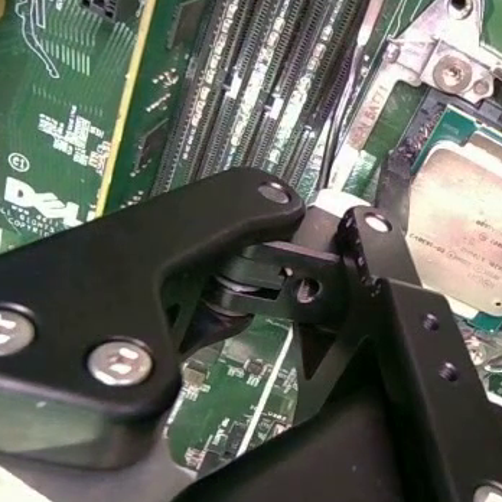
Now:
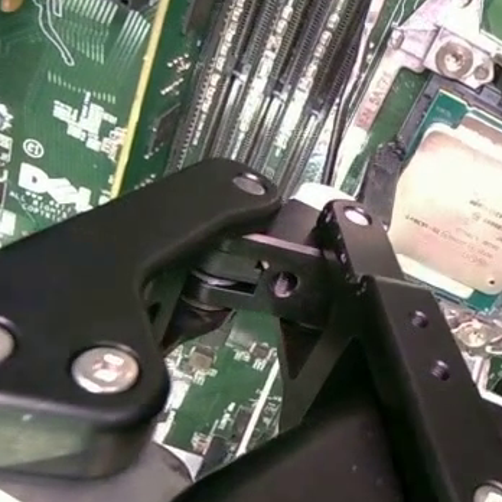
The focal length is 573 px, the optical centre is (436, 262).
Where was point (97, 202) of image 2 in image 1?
[85, 217]
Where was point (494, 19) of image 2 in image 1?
[493, 31]
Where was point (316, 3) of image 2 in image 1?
[309, 15]
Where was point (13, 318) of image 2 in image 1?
on the gripper
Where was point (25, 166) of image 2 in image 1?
[10, 180]
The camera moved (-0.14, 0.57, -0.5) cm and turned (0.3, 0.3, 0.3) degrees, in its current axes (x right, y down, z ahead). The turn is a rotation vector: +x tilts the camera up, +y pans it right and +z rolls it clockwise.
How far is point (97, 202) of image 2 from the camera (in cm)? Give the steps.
In image 1: (85, 217)
Lens distortion: small
Without the rotation = (85, 217) rotated by (-0.3, -0.3, -0.3) degrees = (81, 222)
Parallax in y = 222 - 202 = 20 px
Pixels from centre = 222 - 262 = -40 px
Depth = (focal length * move down - pixels from centre * move ahead) / parallax = (573 * 0.57 - (-40) * (-0.5)) / 20 = (326.61 - 20) / 20 = 306.61 / 20 = 15.3 cm
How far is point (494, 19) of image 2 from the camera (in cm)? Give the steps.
In image 1: (493, 31)
Lens distortion: small
Without the rotation = (493, 31) rotated by (-0.3, -0.3, -0.3) degrees = (489, 34)
Parallax in y = 34 - 19 = 15 px
Pixels from centre = 34 - 262 = -228 px
Depth = (focal length * move down - pixels from centre * move ahead) / parallax = (573 * 0.57 - (-228) * (-0.5)) / 15 = (326.61 - 114) / 15 = 212.61 / 15 = 14.2 cm
